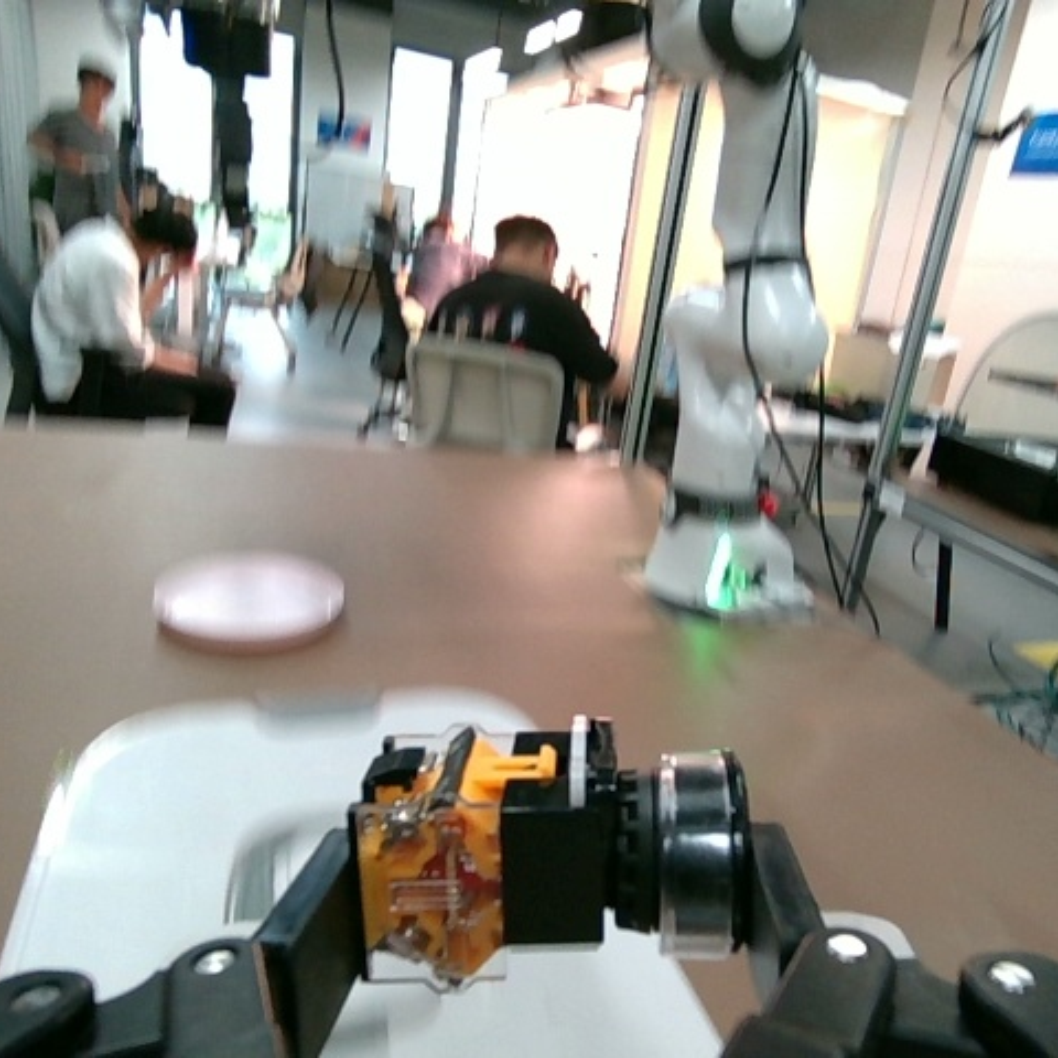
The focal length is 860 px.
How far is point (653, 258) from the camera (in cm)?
179.7
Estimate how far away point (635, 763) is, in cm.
75.9
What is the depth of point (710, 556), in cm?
111.5
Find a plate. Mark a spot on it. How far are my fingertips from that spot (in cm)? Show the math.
Where the fingertips would meet: pixel (557, 861), depth ≈ 16.4 cm
Plate: pixel (239, 600), depth ≈ 89.8 cm
Forward = object depth − fingertip depth = 89.8 − 16.4 = 73.4 cm
Right of the fingertips ≈ -38.2 cm
Down from the fingertips ≈ 0.3 cm
Total distance = √(forward² + right² + down²) = √(73.4² + (-38.2)² + 0.3²) = 82.7 cm
